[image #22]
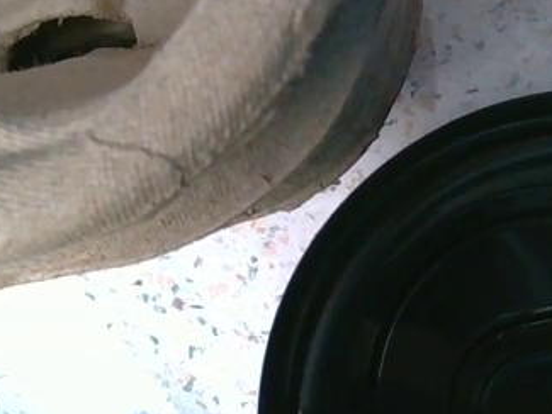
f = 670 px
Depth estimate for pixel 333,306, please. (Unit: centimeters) approximately 10 cm
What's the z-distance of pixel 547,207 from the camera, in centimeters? approximately 10 cm
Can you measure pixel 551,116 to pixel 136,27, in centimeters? approximately 6 cm
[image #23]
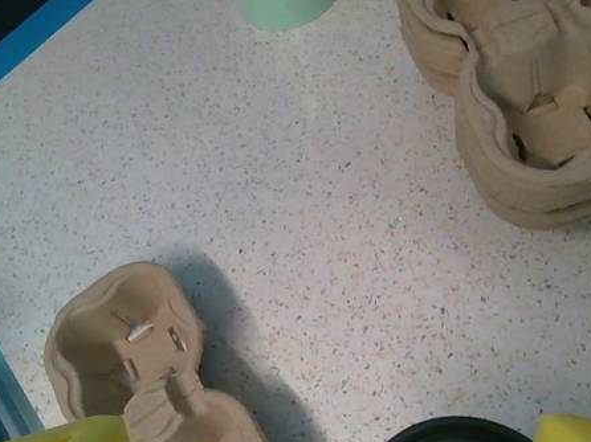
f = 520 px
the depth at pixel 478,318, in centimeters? approximately 32 cm
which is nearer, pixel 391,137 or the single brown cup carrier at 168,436 the single brown cup carrier at 168,436
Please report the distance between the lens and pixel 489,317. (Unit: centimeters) approximately 32 cm
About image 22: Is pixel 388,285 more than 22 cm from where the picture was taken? no
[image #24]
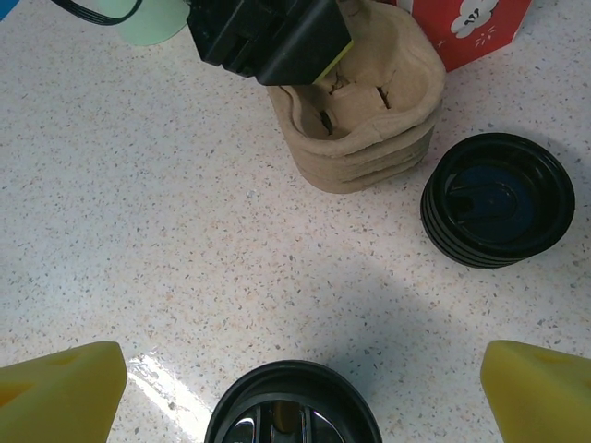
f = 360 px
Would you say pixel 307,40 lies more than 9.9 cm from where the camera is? yes
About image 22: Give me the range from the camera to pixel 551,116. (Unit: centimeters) approximately 9 cm
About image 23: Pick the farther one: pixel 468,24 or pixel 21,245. pixel 21,245
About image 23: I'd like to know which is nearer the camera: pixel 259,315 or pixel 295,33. pixel 259,315
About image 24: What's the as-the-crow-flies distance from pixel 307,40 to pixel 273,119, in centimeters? approximately 17 cm
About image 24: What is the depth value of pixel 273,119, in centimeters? approximately 36 cm
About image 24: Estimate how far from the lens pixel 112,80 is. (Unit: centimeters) approximately 41 cm
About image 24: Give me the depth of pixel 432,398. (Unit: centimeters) approximately 26 cm
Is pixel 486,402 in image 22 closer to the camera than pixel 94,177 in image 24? yes
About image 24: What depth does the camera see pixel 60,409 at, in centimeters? approximately 7 cm
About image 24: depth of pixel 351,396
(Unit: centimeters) approximately 17 cm
